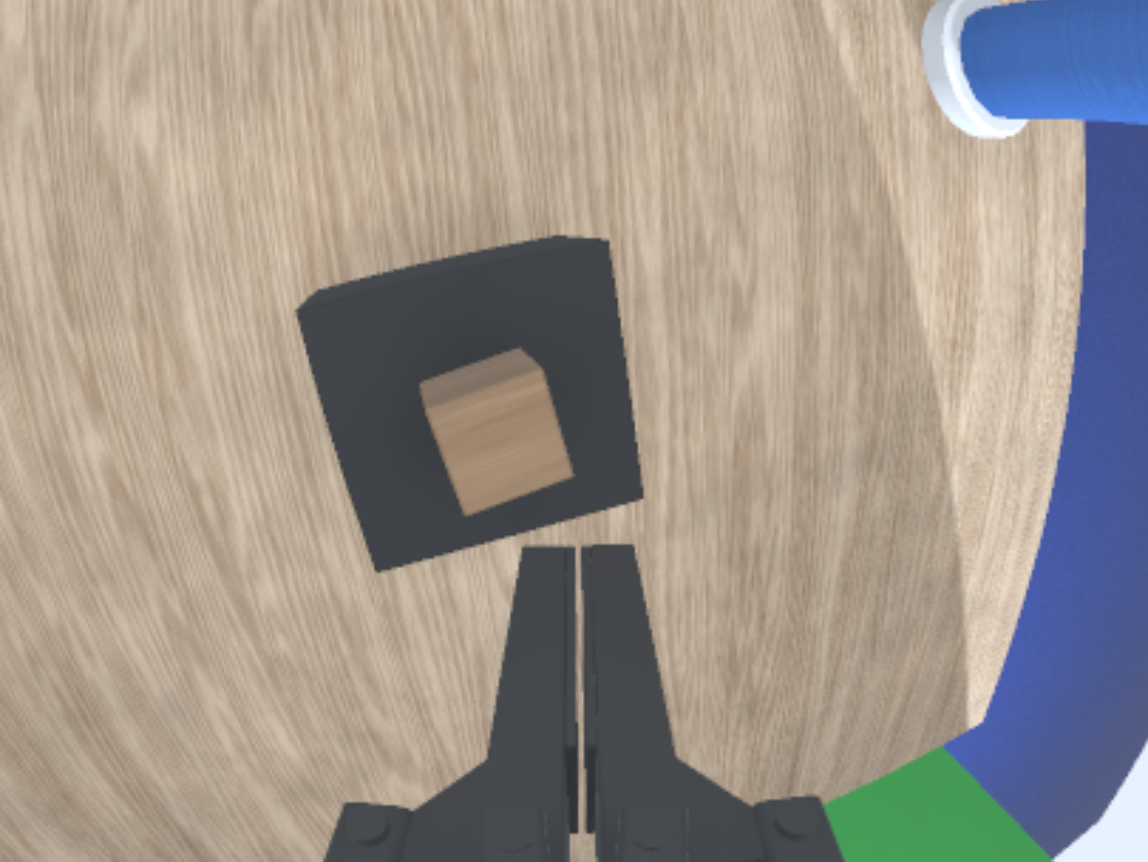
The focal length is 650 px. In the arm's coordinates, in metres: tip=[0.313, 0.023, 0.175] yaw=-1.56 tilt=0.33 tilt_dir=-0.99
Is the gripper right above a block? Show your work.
Block: at (497, 429)
Spot straight below the gripper: (493, 437)
Offset right in the image ≈ 0.002 m
Offset up in the image ≈ 0.003 m
Image right, in the arm's axes = (cos(yaw), sin(yaw)) = (cos(-1.56), sin(-1.56)) = (0.011, -1.000)
Image up, in the arm's axes = (-sin(yaw), cos(yaw)) = (1.000, 0.011)
Move = offset right × image right + offset up × image up = 0.002 × (0.011, -1.000) + 0.003 × (1.000, 0.011) = (0.003, -0.002) m
Target = tip + move = (0.313, 0.023) + (0.003, -0.002) = (0.316, 0.021) m
Distance to move = √(0.003² + (-0.002)²) = 0.004 m
Lined up (within 0.02 m)? 0.004 < 0.02, so yes
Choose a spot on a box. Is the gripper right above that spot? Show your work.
Box: at (449, 336)
Spot straight below the gripper: (493, 437)
Offset right in the image ≈ -0.007 m
Offset up in the image ≈ 0.024 m
Image right, in the arm's axes = (cos(yaw), sin(yaw)) = (cos(-1.56), sin(-1.56)) = (0.011, -1.000)
Image up, in the arm's axes = (-sin(yaw), cos(yaw)) = (1.000, 0.011)
Move = offset right × image right + offset up × image up = -0.007 × (0.011, -1.000) + 0.024 × (1.000, 0.011) = (0.024, 0.007) m
Target = tip + move = (0.313, 0.023) + (0.024, 0.007) = (0.337, 0.030) m
Distance to move = √(0.024² + 0.007²) = 0.025 m
Lined up (within 0.02 m)? 0.025 ≥ 0.02, so no
